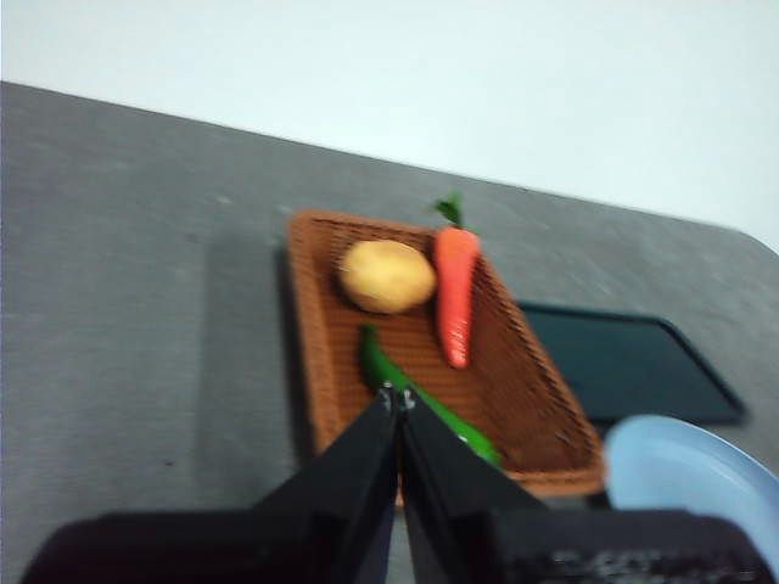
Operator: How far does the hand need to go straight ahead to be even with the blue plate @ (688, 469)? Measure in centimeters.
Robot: Approx. 27.6 cm.
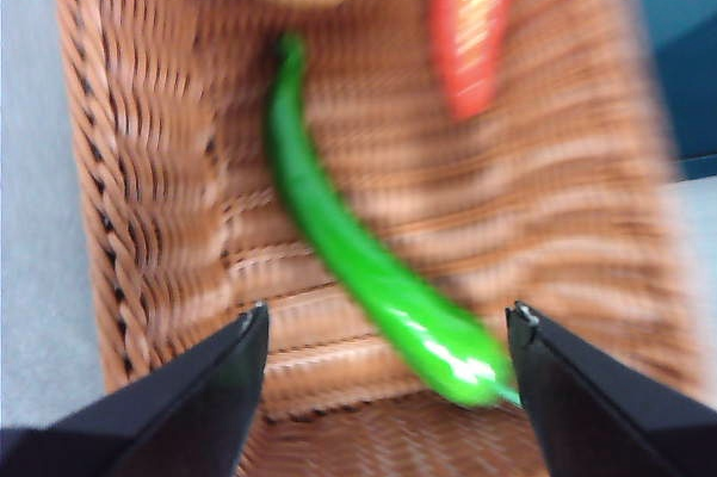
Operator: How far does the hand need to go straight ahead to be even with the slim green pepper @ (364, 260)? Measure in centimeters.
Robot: Approx. 6.4 cm.
